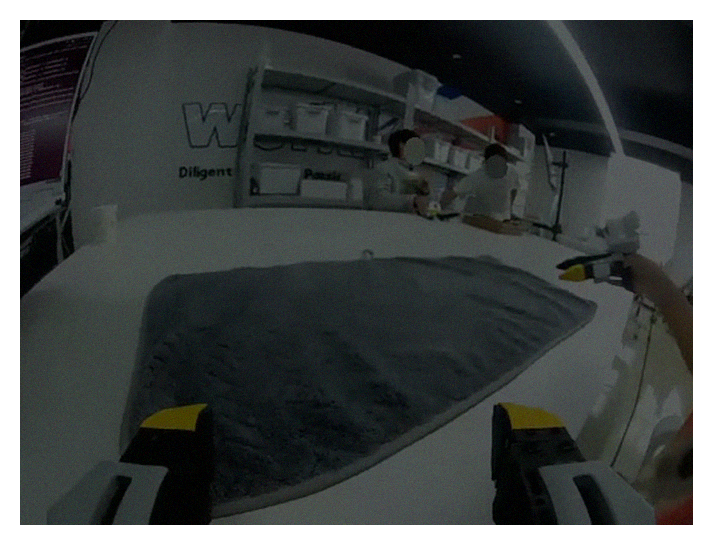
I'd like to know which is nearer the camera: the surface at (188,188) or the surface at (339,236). The surface at (339,236).
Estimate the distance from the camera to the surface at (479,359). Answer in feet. 0.8 feet.
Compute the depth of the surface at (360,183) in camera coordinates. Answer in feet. 9.3 feet.
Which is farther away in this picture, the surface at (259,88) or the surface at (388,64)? The surface at (388,64).
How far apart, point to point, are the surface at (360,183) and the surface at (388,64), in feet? 5.7 feet.
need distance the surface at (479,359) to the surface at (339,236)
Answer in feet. 1.7 feet.
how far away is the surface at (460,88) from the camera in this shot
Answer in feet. 11.1 feet.
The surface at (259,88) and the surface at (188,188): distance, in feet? 3.8 feet.
